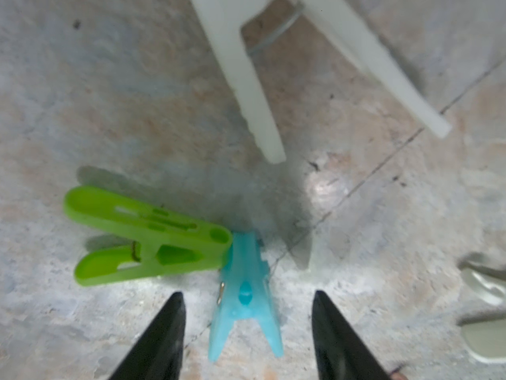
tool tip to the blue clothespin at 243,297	1 cm.
